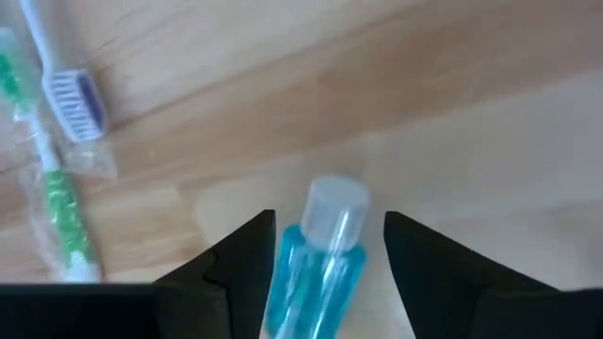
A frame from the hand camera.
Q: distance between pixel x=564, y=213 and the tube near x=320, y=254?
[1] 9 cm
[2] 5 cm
1
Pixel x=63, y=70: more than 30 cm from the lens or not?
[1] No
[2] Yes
1
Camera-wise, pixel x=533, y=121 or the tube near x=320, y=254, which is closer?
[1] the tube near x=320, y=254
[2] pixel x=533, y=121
2
